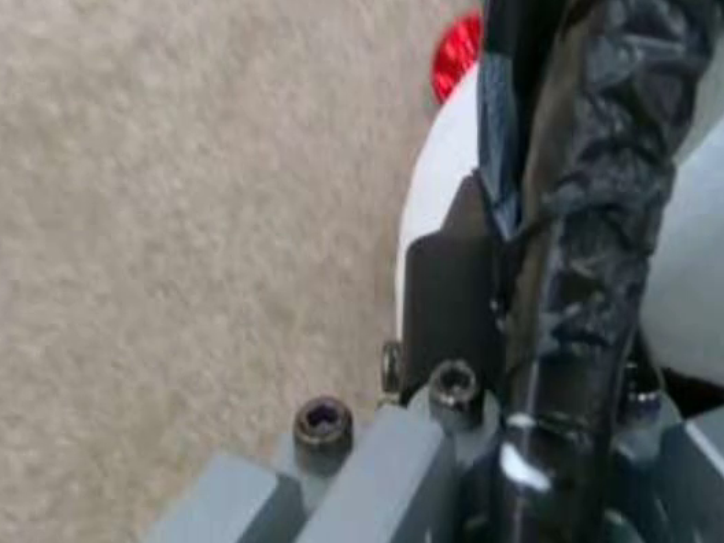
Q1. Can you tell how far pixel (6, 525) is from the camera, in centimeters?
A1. Approximately 31.8 centimetres.

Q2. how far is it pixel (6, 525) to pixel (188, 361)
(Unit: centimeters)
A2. Just about 9.4 centimetres.

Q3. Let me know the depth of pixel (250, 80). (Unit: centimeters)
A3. Estimated at 44.3 centimetres.

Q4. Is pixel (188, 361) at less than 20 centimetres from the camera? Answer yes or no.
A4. no

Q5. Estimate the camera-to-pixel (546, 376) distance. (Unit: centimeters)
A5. 8.0 centimetres.

